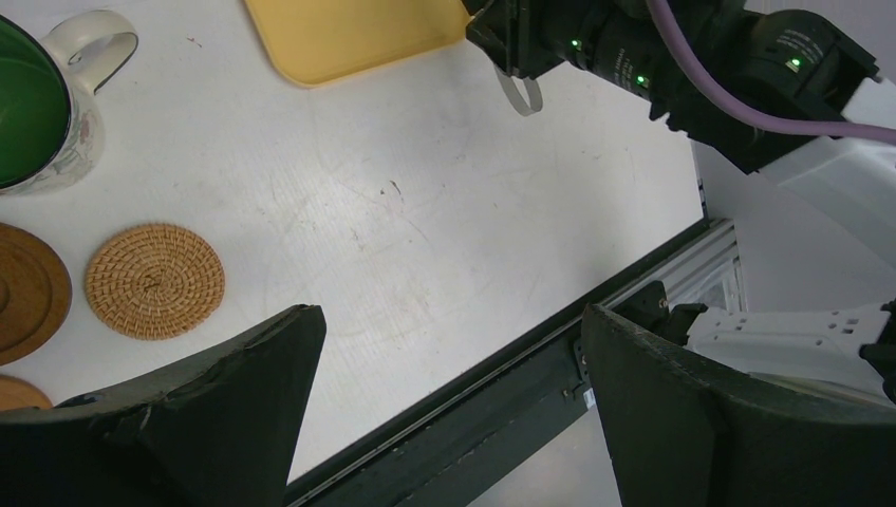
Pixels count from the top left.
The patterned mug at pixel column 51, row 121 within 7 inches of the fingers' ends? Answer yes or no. no
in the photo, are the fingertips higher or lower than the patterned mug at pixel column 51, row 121 lower
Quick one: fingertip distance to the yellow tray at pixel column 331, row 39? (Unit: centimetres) 38.0
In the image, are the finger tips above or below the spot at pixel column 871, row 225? below
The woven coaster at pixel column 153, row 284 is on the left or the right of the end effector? left
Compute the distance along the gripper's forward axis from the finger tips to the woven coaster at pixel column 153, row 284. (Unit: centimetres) 14.4
